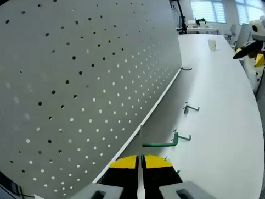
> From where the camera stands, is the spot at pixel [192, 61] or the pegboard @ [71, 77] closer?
the pegboard @ [71, 77]
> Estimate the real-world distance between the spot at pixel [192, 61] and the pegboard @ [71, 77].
roughly 63.9 cm
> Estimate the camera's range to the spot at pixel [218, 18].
roughly 328.1 cm
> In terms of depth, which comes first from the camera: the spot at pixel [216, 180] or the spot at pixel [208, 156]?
the spot at pixel [216, 180]
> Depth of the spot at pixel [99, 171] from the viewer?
roughly 21.7 cm
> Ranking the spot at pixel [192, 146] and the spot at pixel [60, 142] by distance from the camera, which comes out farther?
the spot at pixel [192, 146]
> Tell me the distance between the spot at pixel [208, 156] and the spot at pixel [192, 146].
roughly 4.5 cm
